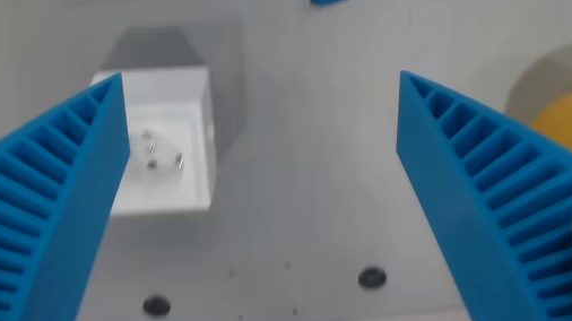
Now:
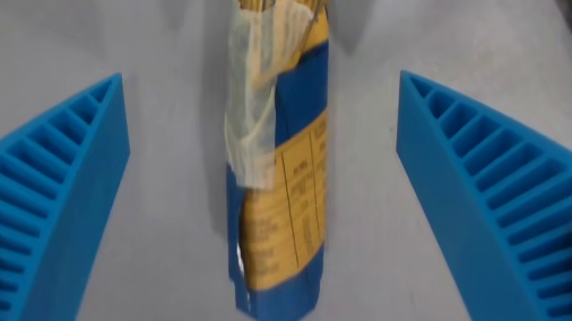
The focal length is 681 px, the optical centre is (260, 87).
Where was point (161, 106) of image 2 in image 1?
out of view
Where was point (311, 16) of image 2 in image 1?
out of view
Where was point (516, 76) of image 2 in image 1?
out of view
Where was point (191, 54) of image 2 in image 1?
out of view
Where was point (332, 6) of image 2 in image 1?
out of view
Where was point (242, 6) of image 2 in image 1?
out of view
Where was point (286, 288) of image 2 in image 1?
out of view
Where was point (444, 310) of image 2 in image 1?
[432, 36]
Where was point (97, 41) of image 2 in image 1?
out of view
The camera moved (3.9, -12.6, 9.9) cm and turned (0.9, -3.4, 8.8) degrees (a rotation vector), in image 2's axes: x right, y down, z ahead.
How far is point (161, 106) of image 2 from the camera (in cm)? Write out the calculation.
In image 1: out of view, so can't triangulate
Depth ≈ 23.4 cm
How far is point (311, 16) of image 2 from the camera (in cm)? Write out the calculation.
In image 1: out of view, so can't triangulate
Depth ≈ 19.0 cm
